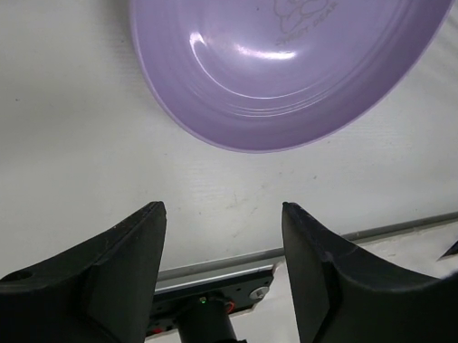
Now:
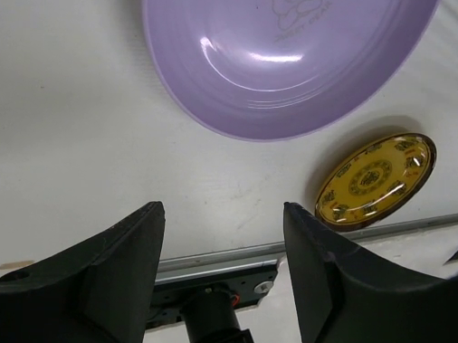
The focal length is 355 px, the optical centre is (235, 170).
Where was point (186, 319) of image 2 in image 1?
[179, 330]
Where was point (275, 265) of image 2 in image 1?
[271, 270]
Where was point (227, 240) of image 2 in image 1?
[222, 248]
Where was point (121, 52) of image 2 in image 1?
[106, 59]
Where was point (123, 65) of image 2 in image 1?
[108, 73]
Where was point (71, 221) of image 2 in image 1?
[56, 238]
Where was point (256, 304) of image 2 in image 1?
[251, 308]
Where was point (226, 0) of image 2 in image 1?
[223, 1]
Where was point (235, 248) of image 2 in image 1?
[230, 256]
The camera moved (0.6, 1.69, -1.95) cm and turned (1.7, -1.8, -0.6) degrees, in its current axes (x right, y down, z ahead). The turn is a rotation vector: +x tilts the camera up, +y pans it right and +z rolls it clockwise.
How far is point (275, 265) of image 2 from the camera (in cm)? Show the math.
Same point in image 1: (271, 270)
Lens distortion: small
With the camera's turn undone = (271, 270) rotated by (-1.7, 1.8, 0.6) degrees = (282, 282)
Disparity in y = 282 - 265 = 17 px
Pixels from centre = 282 - 170 = 112 px
Depth = (focal length * move down - pixels from centre * move ahead) / disparity = (355 * 1.69 - 112 * (-1.95)) / 17 = (599.95 - (-218.4)) / 17 = 818.35 / 17 = 48.1 cm
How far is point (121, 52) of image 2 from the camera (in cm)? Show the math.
Same point in image 1: (106, 59)
Lens distortion: small
With the camera's turn undone = (106, 59) rotated by (-1.7, 1.8, 0.6) degrees = (121, 70)
Disparity in y = 70 - 52 = 18 px
Pixels from centre = 70 - 170 = -100 px
Depth = (focal length * move down - pixels from centre * move ahead) / disparity = (355 * 1.69 - (-100) * (-1.95)) / 18 = (599.95 - 195) / 18 = 404.95 / 18 = 22.5 cm
